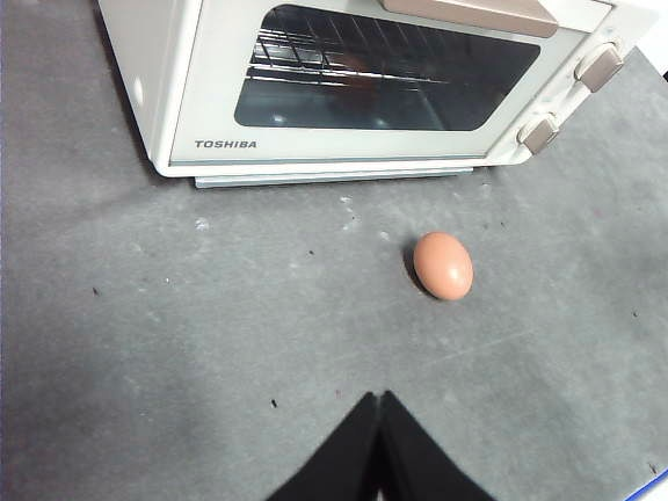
Relative to the end effector, the egg falls on the right.
The gripper's vertical error to the brown handle, expressed in its own frame, is 4.1in up.
Projected onto the approach axis, the distance from the fingertips to the egg comes to 11.3in.
In the gripper's forward direction, the gap from the tips to the brown handle measures 9.2in.
Relative to the jaws, the side-to-side position of the brown handle is 2.6in to the right.
